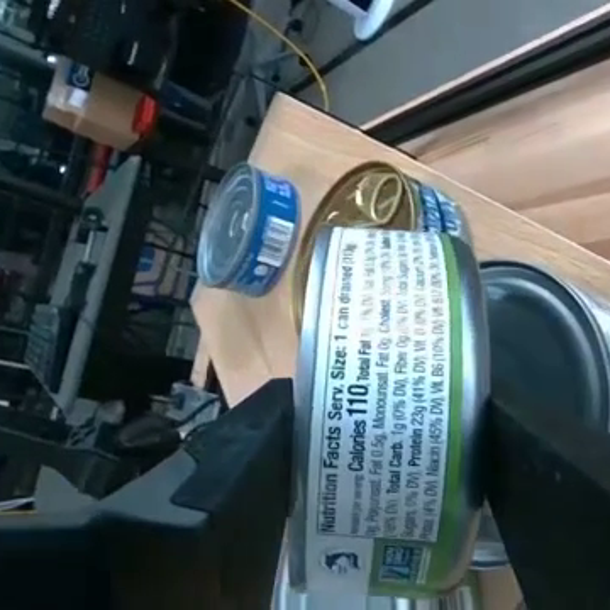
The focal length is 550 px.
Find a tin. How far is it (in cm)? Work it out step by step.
Pixel: (393, 354)
Opposite edges: (297, 407), (479, 418)
Apparent span = sqrt((479 - 297)**2 + (418 - 407)**2) = 182 px
True span ~ 3.1 cm
Depth = focal length * true span / apparent span = 550 * 3.1 / 182 = 9.4 cm
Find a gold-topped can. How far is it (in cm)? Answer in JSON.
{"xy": [375, 200], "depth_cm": 23.1}
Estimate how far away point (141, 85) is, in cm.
223.6
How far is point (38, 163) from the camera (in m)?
3.50
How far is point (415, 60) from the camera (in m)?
2.10
